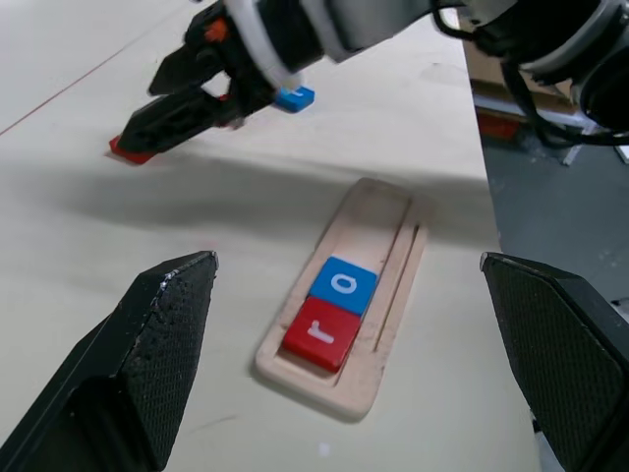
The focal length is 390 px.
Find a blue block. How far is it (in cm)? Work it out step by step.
Pixel: (344, 284)
Endpoints: (319, 274), (371, 296)
Size in pixels = sqrt((371 - 319)**2 + (296 - 274)**2) = 56 px
Physical size ~ 3.1 cm
Depth = focal length * physical size / size in pixels = 390 * 3.1 / 56 = 21.6 cm
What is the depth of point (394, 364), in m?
0.19
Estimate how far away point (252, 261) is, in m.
0.23
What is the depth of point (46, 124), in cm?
30.7
